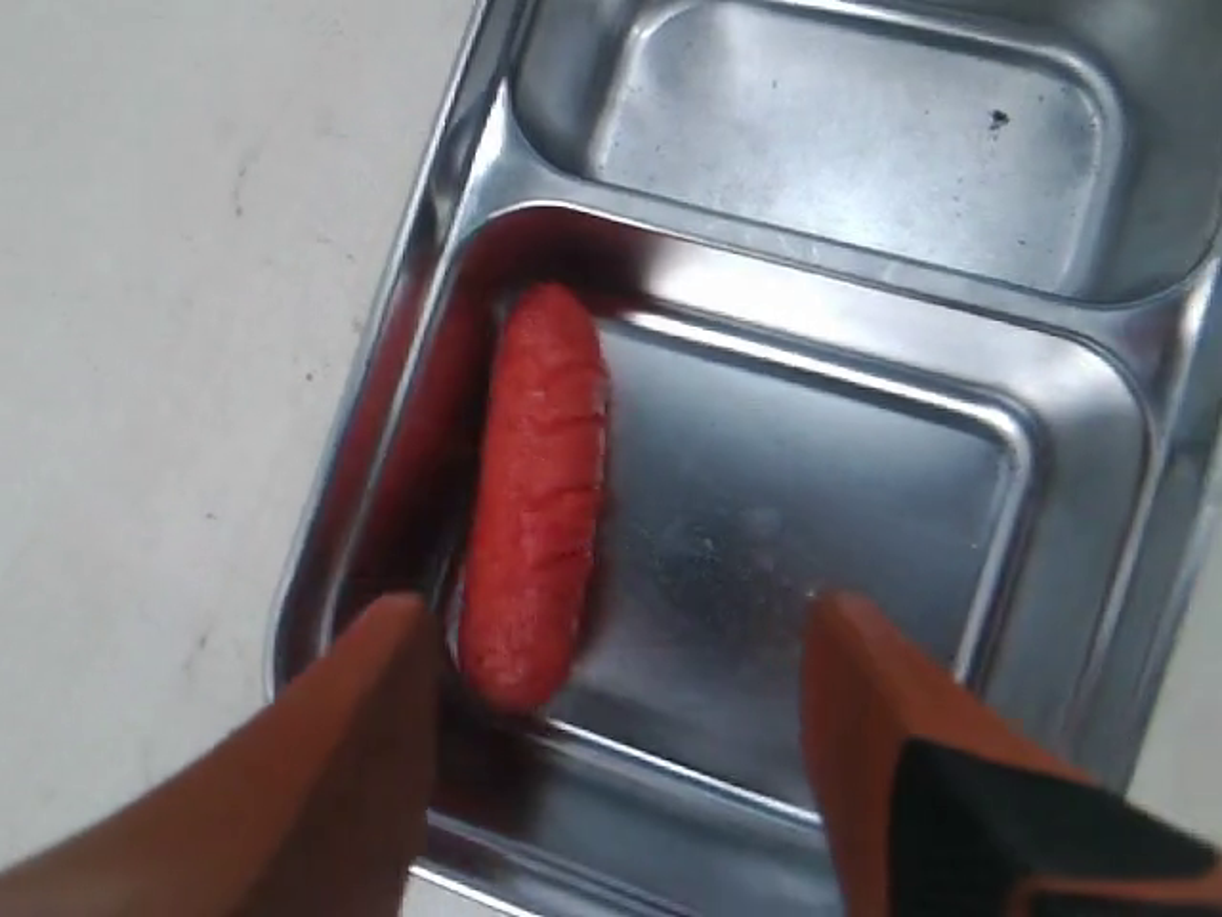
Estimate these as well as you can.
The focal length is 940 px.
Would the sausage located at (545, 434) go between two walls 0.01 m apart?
No
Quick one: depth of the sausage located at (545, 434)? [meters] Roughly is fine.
Roughly 0.20 m.
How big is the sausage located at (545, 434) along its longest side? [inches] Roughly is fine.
Probably 4 in.
